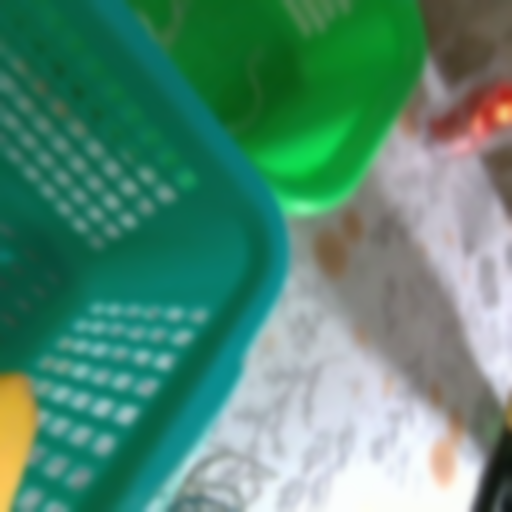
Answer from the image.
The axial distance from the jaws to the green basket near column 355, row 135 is 0.20m.
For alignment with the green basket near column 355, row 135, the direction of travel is right.
